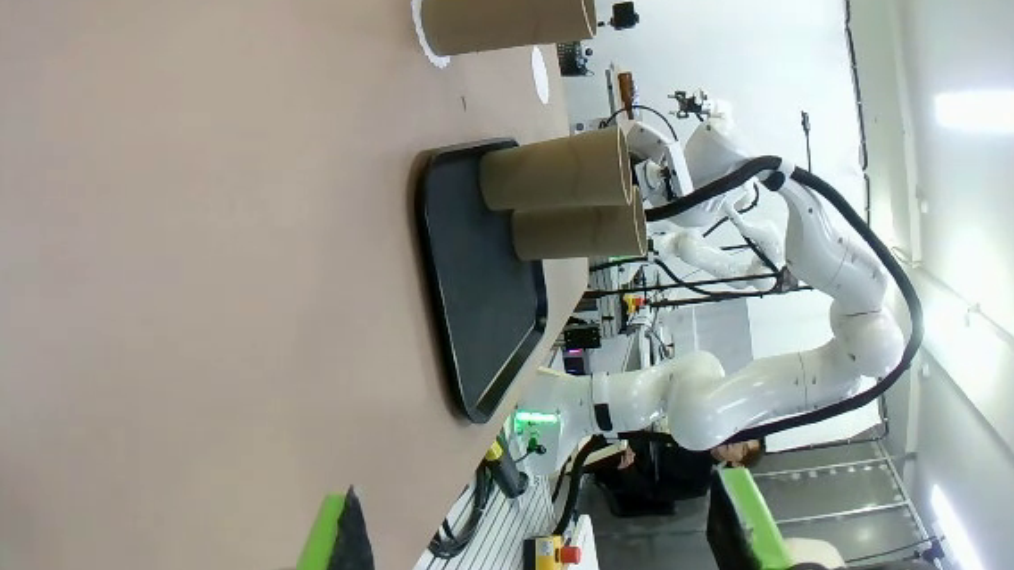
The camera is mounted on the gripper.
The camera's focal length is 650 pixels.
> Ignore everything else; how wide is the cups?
That'd be about 7.2 centimeters.
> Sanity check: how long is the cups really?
It's 15.9 centimeters long.
